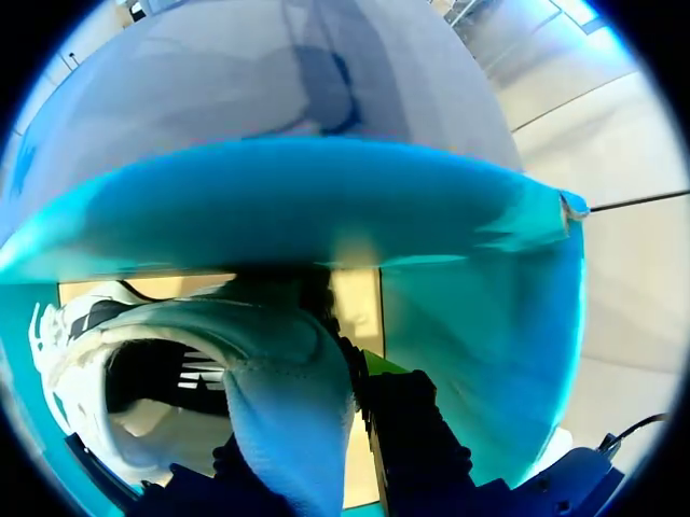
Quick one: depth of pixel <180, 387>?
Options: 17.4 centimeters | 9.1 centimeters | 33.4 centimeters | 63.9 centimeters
9.1 centimeters
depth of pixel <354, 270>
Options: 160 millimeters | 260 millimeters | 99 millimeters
160 millimeters
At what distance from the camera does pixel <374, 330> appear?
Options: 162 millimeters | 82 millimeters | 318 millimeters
162 millimeters
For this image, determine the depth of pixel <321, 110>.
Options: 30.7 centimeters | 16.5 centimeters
16.5 centimeters
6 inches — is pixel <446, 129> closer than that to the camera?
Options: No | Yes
No
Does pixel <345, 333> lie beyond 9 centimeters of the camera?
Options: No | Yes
Yes
